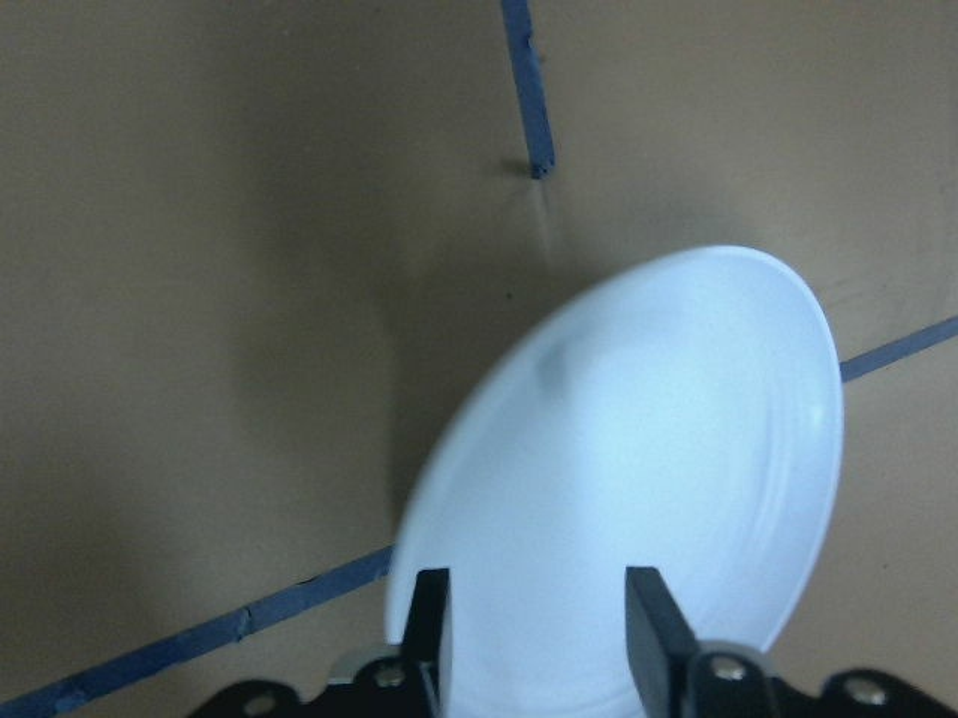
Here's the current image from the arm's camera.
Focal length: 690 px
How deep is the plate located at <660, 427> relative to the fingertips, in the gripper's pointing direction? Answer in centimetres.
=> 11.6
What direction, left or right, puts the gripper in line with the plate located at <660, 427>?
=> right
